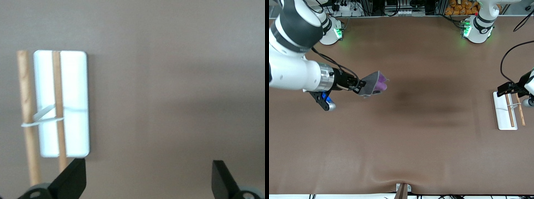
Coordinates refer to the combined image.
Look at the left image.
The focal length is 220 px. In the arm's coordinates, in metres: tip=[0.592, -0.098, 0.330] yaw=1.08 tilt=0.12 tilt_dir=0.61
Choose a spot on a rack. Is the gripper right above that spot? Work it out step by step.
Rack: at (73, 103)
Going straight down, the gripper lands at: (143, 98)
Offset right in the picture ≈ -0.156 m
Offset up in the picture ≈ -0.006 m
Picture right, in the arm's axes = (cos(yaw), sin(yaw)) = (cos(1.08), sin(1.08)) = (0.471, 0.882)
Picture up, in the arm's axes = (-sin(yaw), cos(yaw)) = (-0.882, 0.471)
Move = offset right * picture right + offset up * picture up = -0.156 * (0.471, 0.882) + (-0.006) * (-0.882, 0.471) = (-0.068, -0.140) m
Target = tip + move = (0.592, -0.098) + (-0.068, -0.140) = (0.524, -0.238) m
Distance to move = sqrt((-0.068)^2 + (-0.140)^2) = 0.156 m
Lined up (within 0.02 m)? 0.156 >= 0.02, so no
